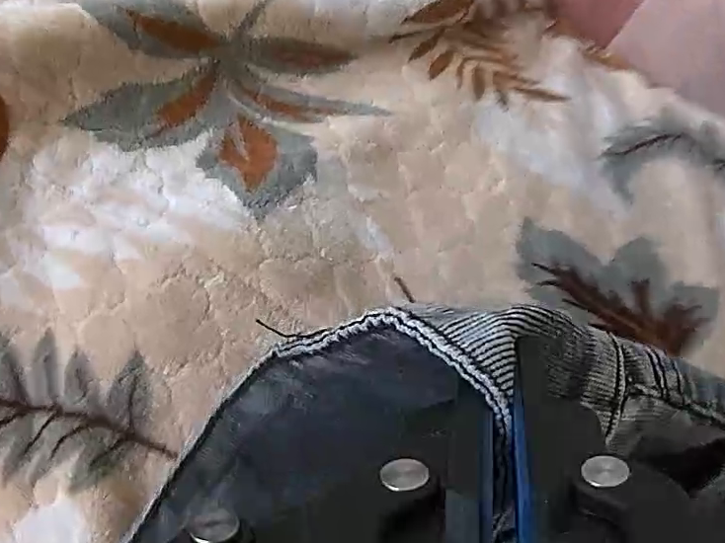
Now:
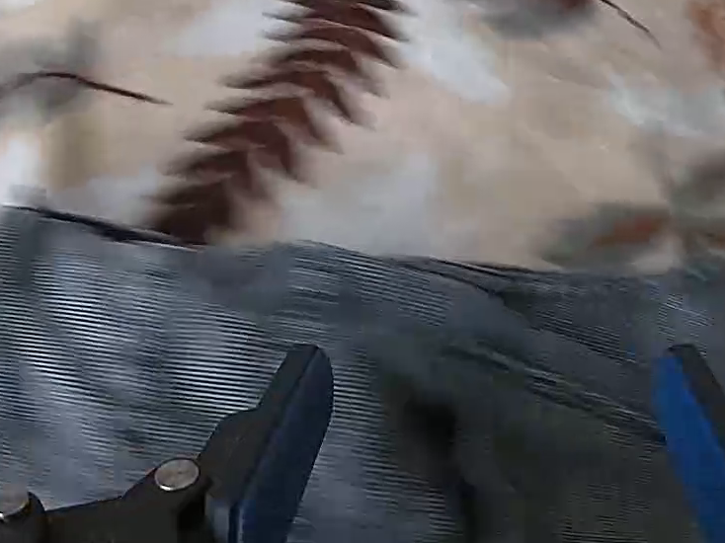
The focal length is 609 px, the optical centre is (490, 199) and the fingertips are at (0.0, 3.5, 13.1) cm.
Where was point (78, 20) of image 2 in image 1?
[126, 348]
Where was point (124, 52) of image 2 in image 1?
[179, 411]
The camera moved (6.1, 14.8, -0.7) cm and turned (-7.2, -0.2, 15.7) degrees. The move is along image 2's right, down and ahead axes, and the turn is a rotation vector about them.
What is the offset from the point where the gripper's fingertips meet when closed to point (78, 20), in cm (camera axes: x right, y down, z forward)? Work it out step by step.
In image 1: (126, 348)
Lens distortion: too large to triangulate
Estimated depth ≈ 21.7 cm
Right of the camera ≈ -18.4 cm
Down from the camera ≈ -8.0 cm
From the fingertips = (right, down, depth) - fingertips = (-18.4, -8.0, 21.7) - (0.0, 3.5, 13.1) = (-18.4, -11.5, 8.6) cm
Between the fingers? no
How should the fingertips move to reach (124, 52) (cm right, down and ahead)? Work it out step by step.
In image 1: (179, 411)
Lens distortion: too large to triangulate
Estimated depth ≈ 22.1 cm
Right of the camera ≈ -15.7 cm
Down from the camera ≈ -6.3 cm
From the fingertips = (right, down, depth) - fingertips = (-15.7, -6.3, 22.1) - (0.0, 3.5, 13.1) = (-15.7, -9.8, 9.0) cm
Between the fingers? no
